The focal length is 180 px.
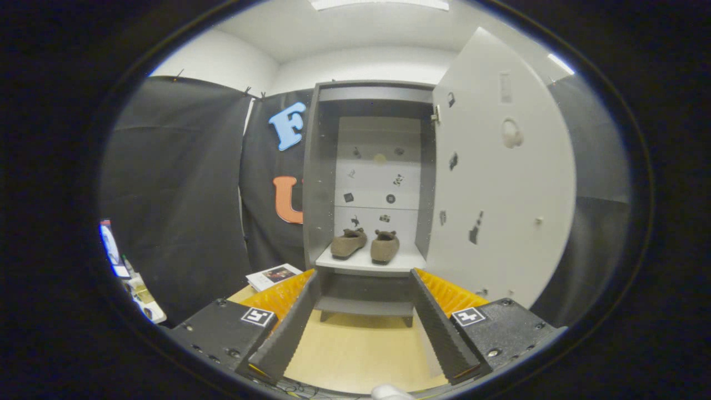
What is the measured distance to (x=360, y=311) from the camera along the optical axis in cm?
51.7

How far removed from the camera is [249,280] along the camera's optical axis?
1.987ft

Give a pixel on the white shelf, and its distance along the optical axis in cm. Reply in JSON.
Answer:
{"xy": [369, 261], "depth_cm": 54.3}

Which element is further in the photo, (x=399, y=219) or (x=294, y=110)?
(x=294, y=110)

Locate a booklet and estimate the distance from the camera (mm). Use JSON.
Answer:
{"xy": [273, 275], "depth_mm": 703}

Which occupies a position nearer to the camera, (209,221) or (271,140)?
(209,221)

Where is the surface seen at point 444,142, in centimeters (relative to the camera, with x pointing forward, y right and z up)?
(42.3, 22.8, 18.5)

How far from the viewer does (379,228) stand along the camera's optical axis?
73.2 cm

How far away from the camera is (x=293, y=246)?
3.456ft

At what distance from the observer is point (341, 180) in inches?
28.94

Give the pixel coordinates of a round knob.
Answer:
(511, 134)

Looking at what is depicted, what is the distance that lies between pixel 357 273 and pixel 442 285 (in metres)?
0.72

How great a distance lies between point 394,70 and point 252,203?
4.822ft

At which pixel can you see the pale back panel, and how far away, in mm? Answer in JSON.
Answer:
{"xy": [377, 178], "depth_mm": 722}

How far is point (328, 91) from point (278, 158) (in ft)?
2.26

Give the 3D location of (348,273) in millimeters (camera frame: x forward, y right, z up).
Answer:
(759, -55, -374)

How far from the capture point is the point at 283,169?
1048 mm

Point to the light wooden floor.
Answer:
[355,350]

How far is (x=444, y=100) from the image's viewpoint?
1.235 feet

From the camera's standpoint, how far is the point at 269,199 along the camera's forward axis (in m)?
1.05

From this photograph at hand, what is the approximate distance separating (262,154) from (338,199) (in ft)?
2.40
